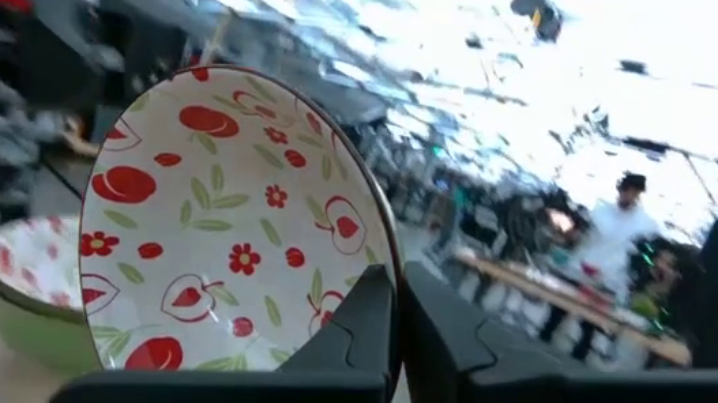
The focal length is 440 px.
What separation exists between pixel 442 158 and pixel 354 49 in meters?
1.546

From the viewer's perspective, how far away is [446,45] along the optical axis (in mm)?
4514

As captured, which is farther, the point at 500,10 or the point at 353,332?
the point at 500,10

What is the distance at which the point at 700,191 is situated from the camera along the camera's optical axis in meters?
3.039

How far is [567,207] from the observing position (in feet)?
11.142

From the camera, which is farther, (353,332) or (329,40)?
(329,40)

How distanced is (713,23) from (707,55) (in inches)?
8.85

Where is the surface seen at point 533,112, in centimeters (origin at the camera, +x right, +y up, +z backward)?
(161.7, 83.0, -414.0)

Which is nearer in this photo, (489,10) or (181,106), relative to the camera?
(181,106)

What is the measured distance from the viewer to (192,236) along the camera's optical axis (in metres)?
0.154

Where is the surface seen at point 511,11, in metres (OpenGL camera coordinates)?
(1.424, 1.778, -4.157)

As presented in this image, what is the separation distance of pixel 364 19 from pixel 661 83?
287.3 centimetres

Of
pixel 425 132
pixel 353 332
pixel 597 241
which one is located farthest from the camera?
pixel 425 132

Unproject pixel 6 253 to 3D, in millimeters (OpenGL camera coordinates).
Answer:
(-207, -31, -249)

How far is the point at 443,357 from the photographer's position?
0.221 feet

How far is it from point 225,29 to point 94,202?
5.536m

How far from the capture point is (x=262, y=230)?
149 millimetres

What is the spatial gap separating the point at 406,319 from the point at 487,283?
3.161 m

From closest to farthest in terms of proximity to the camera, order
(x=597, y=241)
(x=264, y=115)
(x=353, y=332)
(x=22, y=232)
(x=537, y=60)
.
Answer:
(x=353, y=332)
(x=264, y=115)
(x=22, y=232)
(x=597, y=241)
(x=537, y=60)

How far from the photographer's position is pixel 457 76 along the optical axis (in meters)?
4.485

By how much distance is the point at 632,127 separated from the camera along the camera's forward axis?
3287 mm

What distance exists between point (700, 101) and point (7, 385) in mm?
3881

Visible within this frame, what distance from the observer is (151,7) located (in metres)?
4.459
